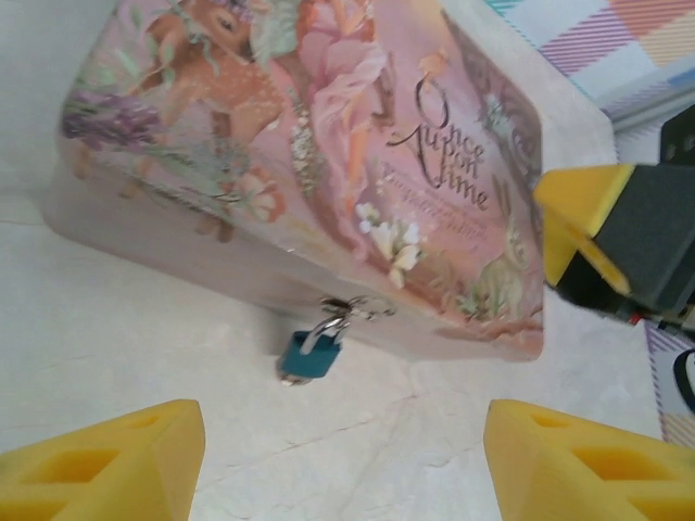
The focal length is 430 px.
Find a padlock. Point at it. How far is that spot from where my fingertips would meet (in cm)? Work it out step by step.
Where the fingertips would meet: pixel (344, 423), depth ≈ 9.3 cm
Padlock: pixel (312, 352), depth ≈ 20.4 cm
Ahead = object depth − fingertip depth = 20.4 − 9.3 = 11.1 cm
Right of the fingertips ≈ -1.5 cm
Down from the fingertips ≈ 0.8 cm
Straight-line distance = √(ahead² + right² + down²) = √(11.1² + (-1.5)² + 0.8²) = 11.2 cm
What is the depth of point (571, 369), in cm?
43.5
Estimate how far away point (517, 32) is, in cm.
54.0
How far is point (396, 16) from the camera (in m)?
0.21
